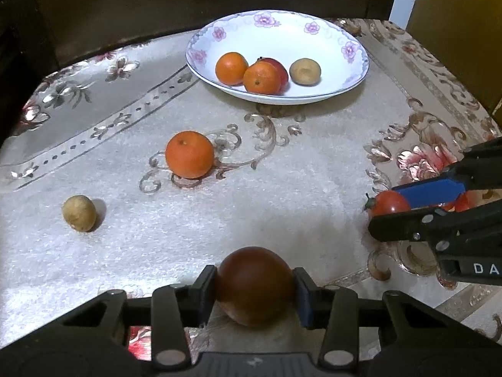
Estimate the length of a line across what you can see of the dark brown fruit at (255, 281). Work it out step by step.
Physical size: about 4.0 cm
Edge pixels: (255, 246), (255, 328)
Size in pixels = 328 - 246 = 82 px
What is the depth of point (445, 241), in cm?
11.2
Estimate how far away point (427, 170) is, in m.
0.214
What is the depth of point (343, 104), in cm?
25.3
